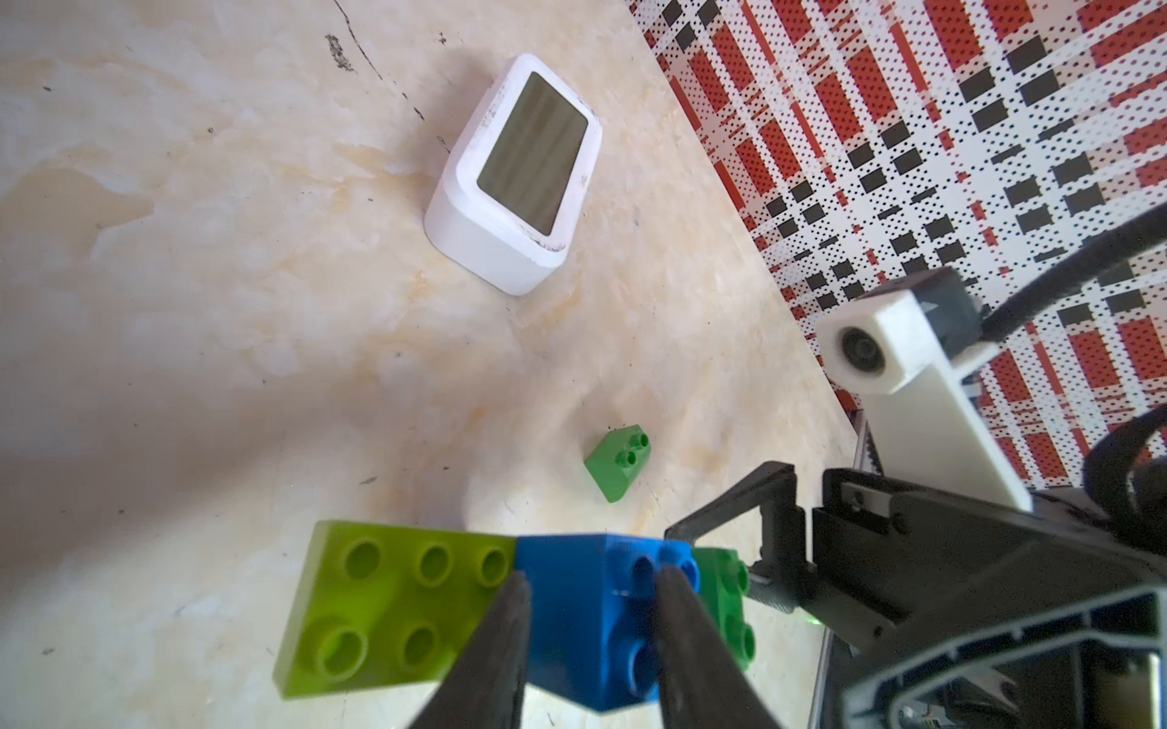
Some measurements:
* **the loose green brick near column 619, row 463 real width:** 3.0 cm
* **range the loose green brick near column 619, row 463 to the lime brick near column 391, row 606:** 16.2 cm
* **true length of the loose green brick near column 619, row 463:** 4.3 cm
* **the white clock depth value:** 22.8 cm
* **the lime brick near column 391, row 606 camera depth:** 9.3 cm
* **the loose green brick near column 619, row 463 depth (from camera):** 24.2 cm
